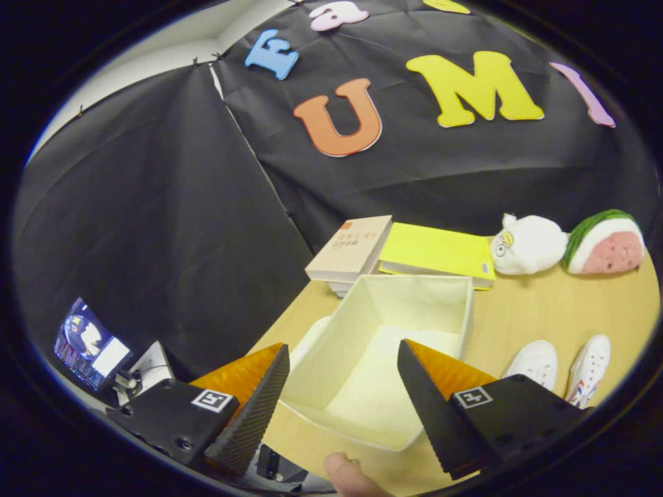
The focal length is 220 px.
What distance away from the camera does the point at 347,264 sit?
51.7cm

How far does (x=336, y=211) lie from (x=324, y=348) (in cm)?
68.3

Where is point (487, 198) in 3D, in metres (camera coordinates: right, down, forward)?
(0.507, -0.194, 0.581)

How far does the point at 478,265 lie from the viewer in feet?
1.388

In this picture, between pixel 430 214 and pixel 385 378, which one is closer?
pixel 385 378

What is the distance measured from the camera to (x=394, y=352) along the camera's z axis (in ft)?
1.222

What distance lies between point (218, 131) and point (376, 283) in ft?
3.060

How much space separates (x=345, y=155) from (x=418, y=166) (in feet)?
0.854

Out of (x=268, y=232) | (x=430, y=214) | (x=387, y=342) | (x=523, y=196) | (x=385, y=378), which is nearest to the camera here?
(x=385, y=378)

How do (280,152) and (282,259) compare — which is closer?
(280,152)

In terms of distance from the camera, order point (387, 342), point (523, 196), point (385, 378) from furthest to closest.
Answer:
point (523, 196) > point (387, 342) > point (385, 378)

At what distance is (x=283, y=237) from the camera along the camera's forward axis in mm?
999

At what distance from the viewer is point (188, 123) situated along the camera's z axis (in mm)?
624

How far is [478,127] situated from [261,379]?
0.781 m

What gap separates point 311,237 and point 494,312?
0.838m

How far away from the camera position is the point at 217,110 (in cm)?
70.0

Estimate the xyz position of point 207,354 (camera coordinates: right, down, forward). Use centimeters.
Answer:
(-53.8, 50.9, 73.2)

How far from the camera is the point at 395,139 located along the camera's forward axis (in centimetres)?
62.5

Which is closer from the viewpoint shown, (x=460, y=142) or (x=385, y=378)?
(x=385, y=378)

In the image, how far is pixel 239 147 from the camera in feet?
2.678

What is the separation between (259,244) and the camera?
92.1 cm

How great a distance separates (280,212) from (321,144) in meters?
0.397

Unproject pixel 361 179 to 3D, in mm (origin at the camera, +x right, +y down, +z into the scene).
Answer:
(106, -289, 768)
